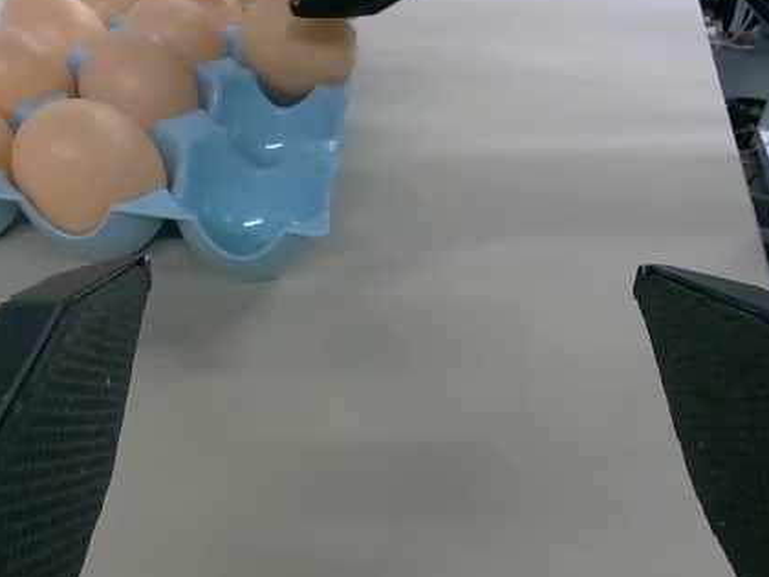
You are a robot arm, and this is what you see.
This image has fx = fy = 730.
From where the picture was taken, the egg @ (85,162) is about 19.6 cm away.
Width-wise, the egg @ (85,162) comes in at 3.6 cm.
